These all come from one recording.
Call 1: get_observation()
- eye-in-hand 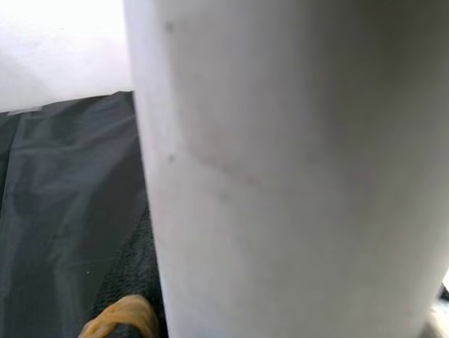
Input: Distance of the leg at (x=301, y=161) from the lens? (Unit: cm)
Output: 4.6
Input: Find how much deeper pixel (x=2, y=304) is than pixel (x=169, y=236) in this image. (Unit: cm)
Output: 16.2
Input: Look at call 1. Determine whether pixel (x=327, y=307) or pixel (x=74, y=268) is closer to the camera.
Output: pixel (x=327, y=307)
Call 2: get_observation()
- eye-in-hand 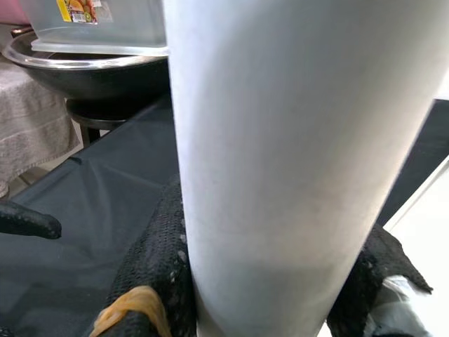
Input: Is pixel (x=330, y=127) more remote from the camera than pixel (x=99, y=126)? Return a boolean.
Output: false
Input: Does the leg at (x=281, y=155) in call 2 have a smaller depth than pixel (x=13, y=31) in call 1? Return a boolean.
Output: true
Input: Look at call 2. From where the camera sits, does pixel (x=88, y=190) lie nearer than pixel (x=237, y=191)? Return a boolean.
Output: false
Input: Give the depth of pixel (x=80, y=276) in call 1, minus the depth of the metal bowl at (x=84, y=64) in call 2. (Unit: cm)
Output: -23.2
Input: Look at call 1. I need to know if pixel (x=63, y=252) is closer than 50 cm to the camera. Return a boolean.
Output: true
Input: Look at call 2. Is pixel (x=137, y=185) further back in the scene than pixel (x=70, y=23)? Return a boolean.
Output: false
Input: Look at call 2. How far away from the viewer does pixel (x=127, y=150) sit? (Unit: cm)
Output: 39.7
